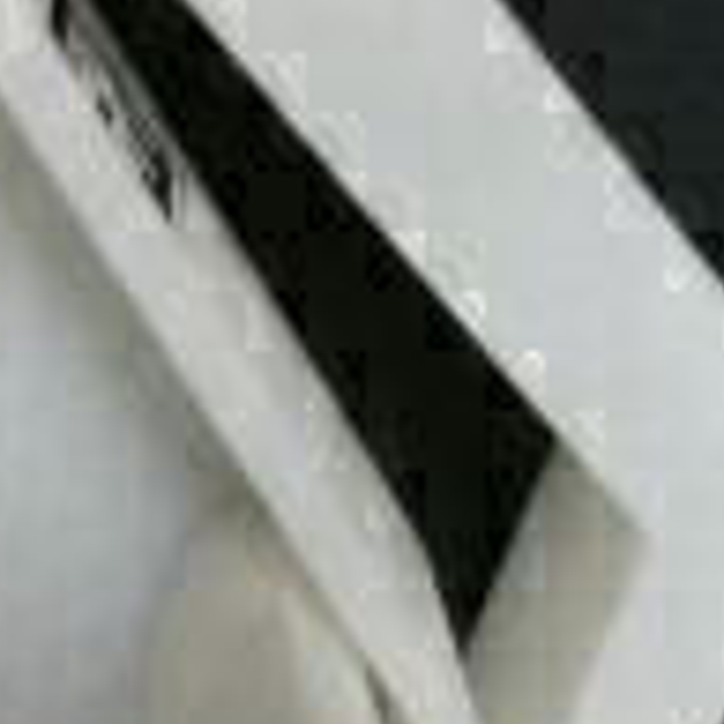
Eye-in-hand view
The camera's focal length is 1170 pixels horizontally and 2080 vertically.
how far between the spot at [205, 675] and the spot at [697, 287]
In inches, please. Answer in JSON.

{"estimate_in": 3.1}

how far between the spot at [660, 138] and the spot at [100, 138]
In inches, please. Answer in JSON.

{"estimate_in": 3.8}

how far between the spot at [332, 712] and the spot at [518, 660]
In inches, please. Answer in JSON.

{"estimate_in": 3.4}

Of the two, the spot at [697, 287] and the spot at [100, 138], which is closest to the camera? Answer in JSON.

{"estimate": "spot at [100, 138]"}

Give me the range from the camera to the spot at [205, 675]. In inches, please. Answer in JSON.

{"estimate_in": 4.2}

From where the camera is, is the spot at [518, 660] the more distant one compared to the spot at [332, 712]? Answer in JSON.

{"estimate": true}

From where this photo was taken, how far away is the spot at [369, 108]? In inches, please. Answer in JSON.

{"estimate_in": 5.5}

